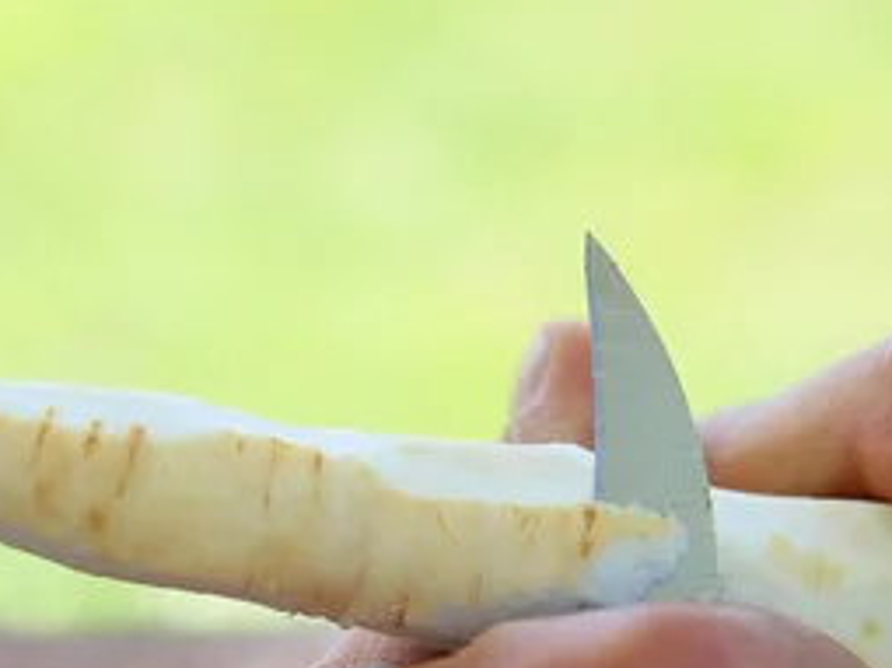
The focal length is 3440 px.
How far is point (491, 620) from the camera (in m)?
0.38
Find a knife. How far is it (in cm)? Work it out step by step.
Location: (648, 428)
Opposite edges: (589, 236), (697, 599)
Span in pixels = sqrt((697 - 589)^2 + (599 - 236)^2) = 379 px
Real span ≈ 4.2 cm
Distance from the camera = focal length * real span / span in pixels = 3440 * 4.2 / 379 = 38.1 cm
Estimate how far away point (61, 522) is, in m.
0.37
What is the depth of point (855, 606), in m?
0.40
